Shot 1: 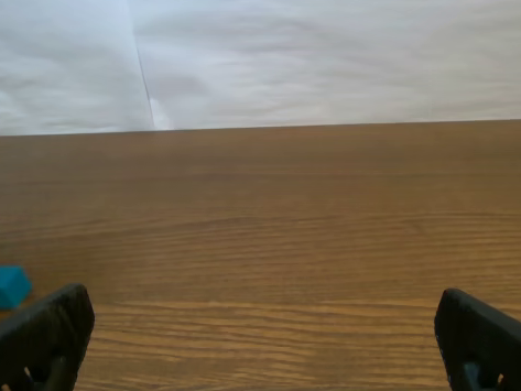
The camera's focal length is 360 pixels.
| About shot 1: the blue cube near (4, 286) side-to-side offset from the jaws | Left: 0.23 m. |
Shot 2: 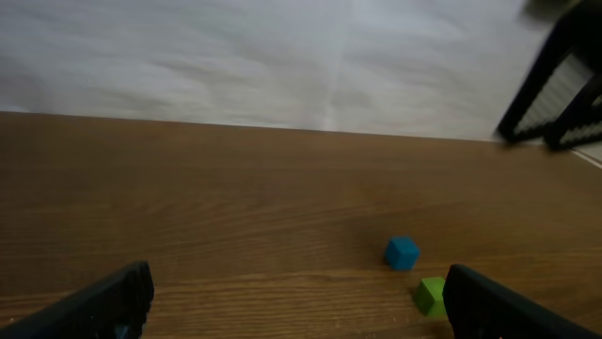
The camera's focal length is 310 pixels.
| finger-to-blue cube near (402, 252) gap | 0.28 m. |
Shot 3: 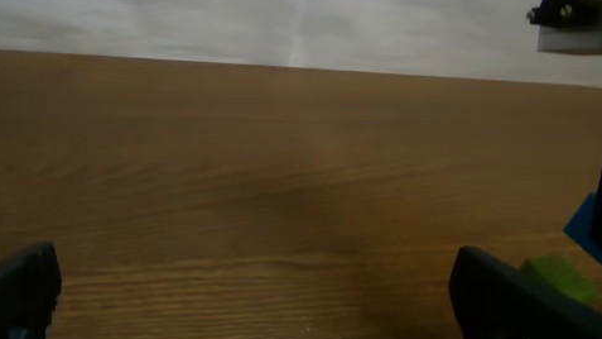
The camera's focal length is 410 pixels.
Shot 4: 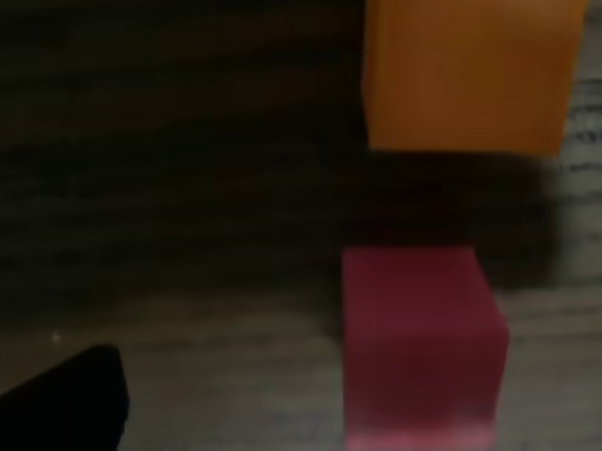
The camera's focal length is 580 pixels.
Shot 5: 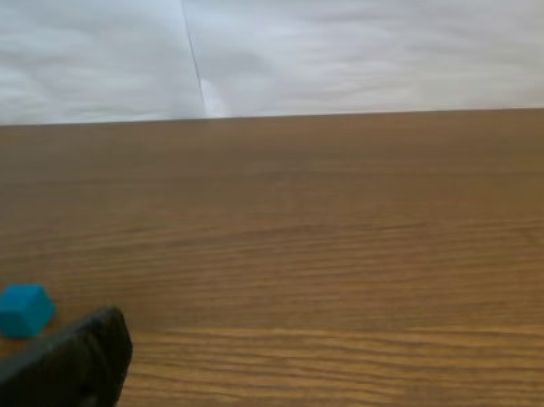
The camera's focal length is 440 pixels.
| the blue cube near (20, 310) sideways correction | Left: 0.23 m. |
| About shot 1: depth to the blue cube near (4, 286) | 0.31 m. |
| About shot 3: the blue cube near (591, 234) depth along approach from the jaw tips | 0.10 m. |
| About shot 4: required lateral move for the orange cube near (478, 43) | Right. |
